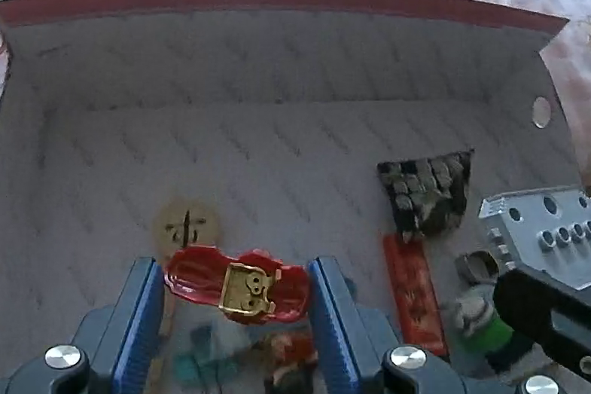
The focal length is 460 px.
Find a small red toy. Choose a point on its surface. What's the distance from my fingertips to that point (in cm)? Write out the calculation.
Where the fingertips would meet: pixel (232, 270), depth ≈ 13.1 cm
Small red toy: pixel (254, 288), depth ≈ 11.5 cm
Forward = object depth − fingertip depth = 11.5 − 13.1 = -1.6 cm
Right of the fingertips ≈ 0.6 cm
Down from the fingertips ≈ 0.1 cm
Total distance = √(forward² + right² + down²) = √((-1.6)² + 0.6² + 0.1²) = 1.7 cm
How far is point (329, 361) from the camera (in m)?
0.091
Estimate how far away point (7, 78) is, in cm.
18.7
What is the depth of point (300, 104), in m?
0.256
